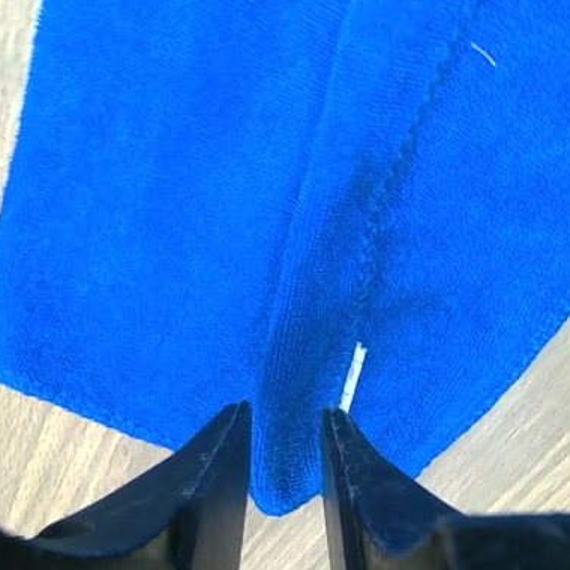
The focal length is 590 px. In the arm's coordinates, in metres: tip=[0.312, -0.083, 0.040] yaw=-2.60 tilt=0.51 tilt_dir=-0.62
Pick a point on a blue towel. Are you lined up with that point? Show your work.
Blue towel: pixel (267, 177)
Where the gripper would land: (299, 385)
Error right in the image ≈ -0.009 m
Error up in the image ≈ 0.055 m
Image right, in the arm's axes = (cos(yaw), sin(yaw)) = (cos(-2.60), sin(-2.60)) = (-0.857, -0.516)
Image up, in the arm's axes = (-sin(yaw), cos(yaw)) = (0.516, -0.857)
Move = error right × image right + error up × image up = -0.009 × (-0.857, -0.516) + 0.055 × (0.516, -0.857) = (0.036, -0.042) m
New position = tip + move = (0.312, -0.083) + (0.036, -0.042) = (0.348, -0.125) m
Length of the move = √(0.036² + (-0.042)²) = 0.055 m
Lined up (within 0.02 m)? 0.055 ≥ 0.02, so no
